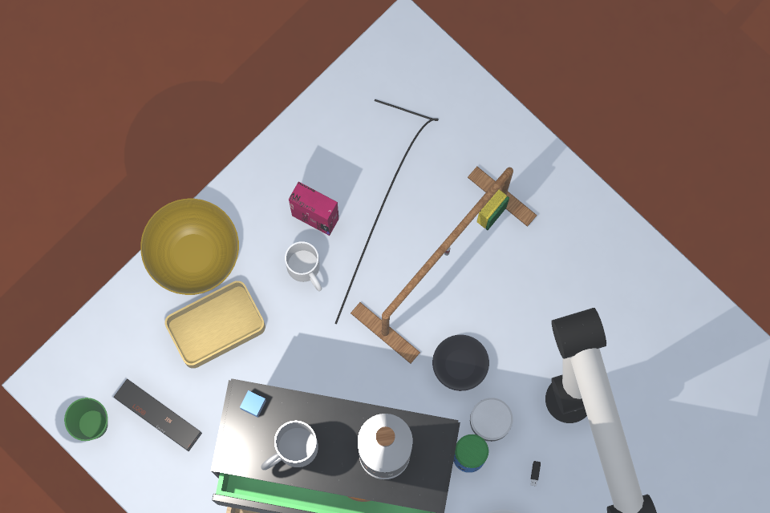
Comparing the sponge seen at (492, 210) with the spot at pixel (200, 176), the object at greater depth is the spot at pixel (200, 176).
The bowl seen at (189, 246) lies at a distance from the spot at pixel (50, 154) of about 2.8 feet.
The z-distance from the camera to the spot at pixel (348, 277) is 12.9 feet.
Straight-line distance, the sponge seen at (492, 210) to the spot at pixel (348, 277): 1.1 feet.
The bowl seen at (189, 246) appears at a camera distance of 13.0 feet.
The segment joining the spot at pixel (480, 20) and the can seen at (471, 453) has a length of 4.5 feet.
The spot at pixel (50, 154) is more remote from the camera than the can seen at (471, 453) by 3.0 feet.
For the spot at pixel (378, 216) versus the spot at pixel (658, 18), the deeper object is the spot at pixel (658, 18).
